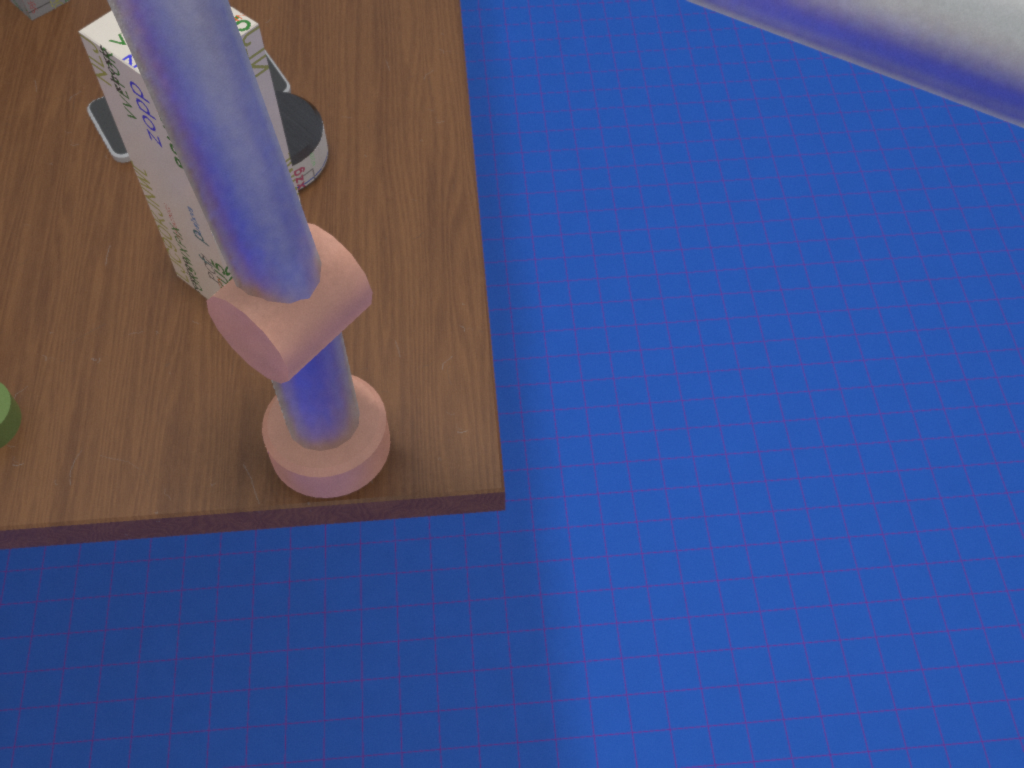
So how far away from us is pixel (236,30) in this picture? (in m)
0.462 m
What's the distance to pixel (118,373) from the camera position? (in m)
0.752 m
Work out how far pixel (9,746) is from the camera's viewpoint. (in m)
1.268 m
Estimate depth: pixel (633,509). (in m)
1.429 m
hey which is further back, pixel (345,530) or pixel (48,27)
pixel (345,530)
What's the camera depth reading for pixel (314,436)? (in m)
0.664 m
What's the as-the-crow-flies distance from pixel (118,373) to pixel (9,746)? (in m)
0.731 m
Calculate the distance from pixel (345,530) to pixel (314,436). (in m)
0.771 m
